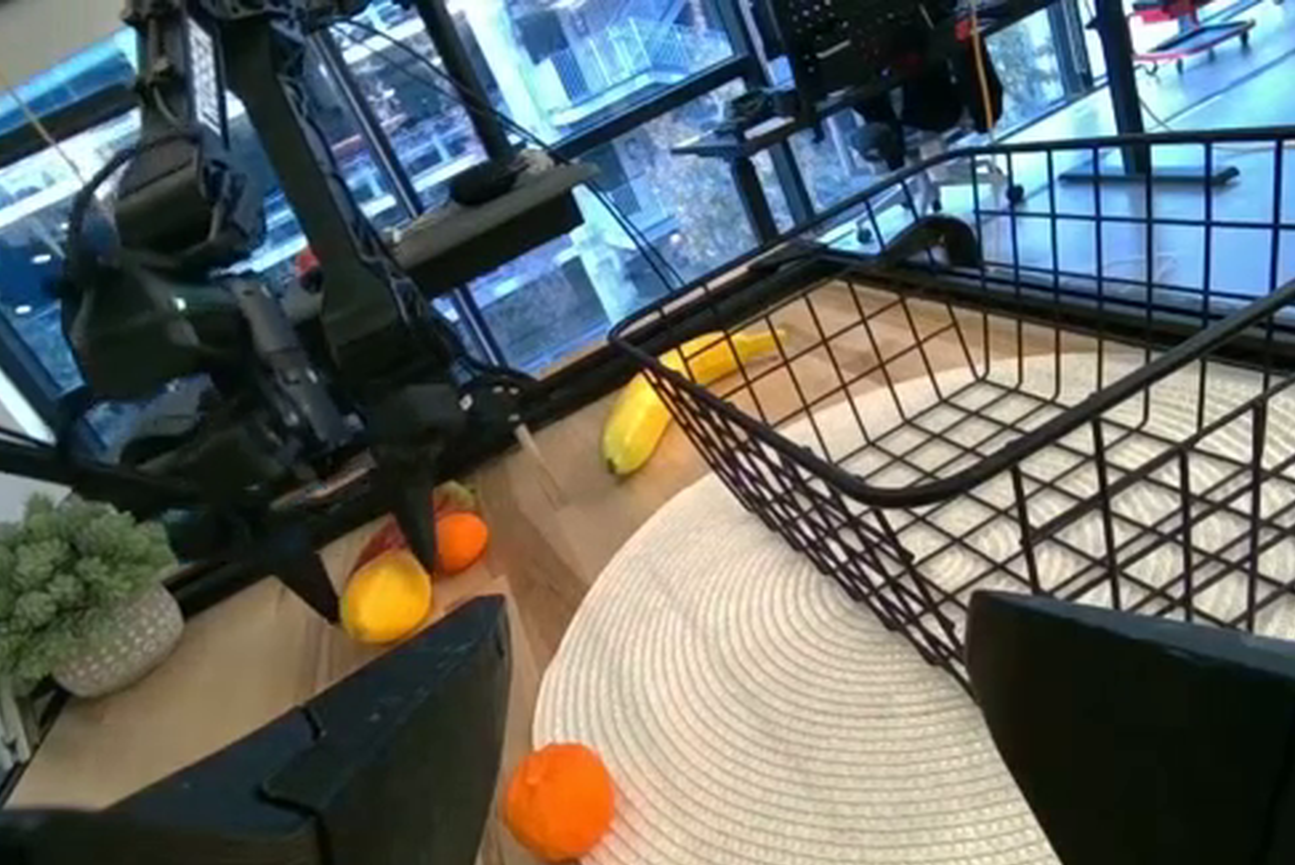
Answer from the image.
Input: How broad is the orange at pixel 559,799?
Output: About 40 mm across.
Input: How far into the scene is the yellow banana at pixel 636,424, counting from the camera?
Output: Close to 605 mm.
Input: Depth to the orange at pixel 559,799, please.
Output: 313 mm, roughly.
